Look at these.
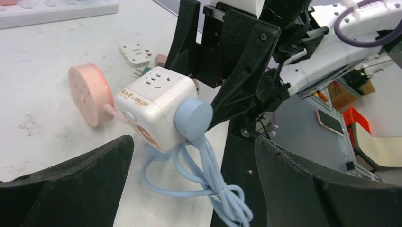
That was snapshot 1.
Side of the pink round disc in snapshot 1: left.
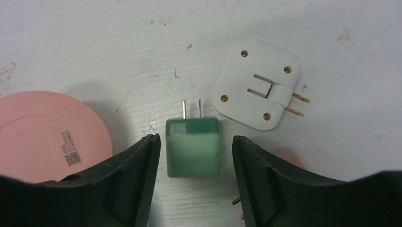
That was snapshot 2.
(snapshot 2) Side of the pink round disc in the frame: left.
